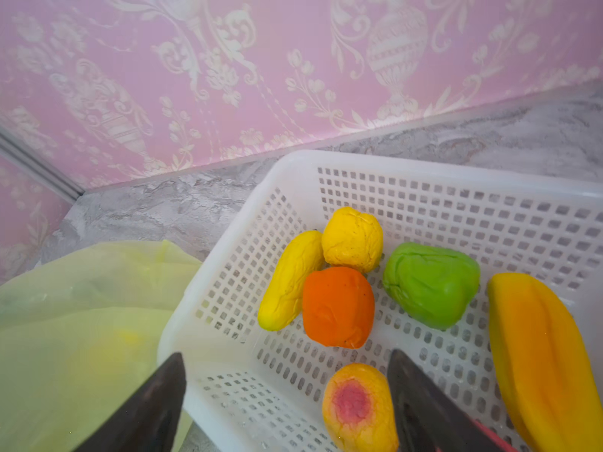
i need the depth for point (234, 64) 0.403 metres
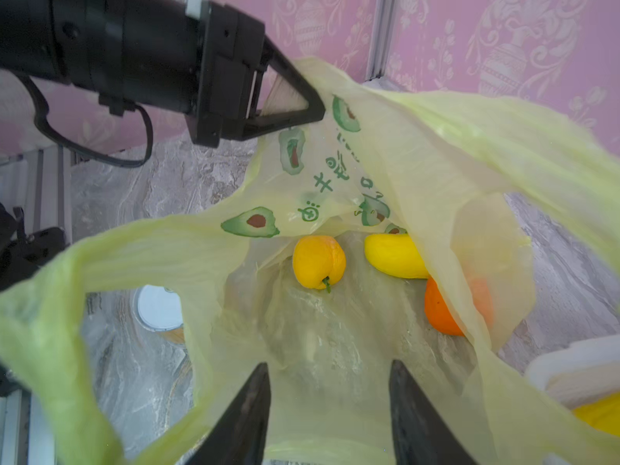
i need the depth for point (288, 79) 0.182 metres
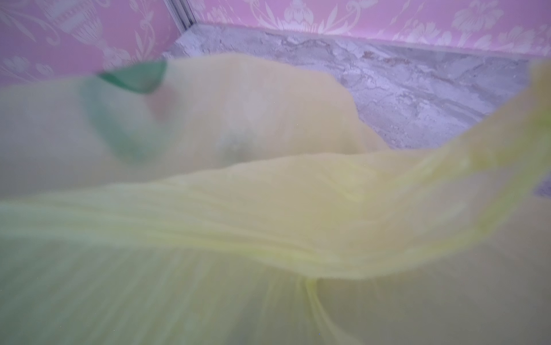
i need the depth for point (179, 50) 0.428 metres
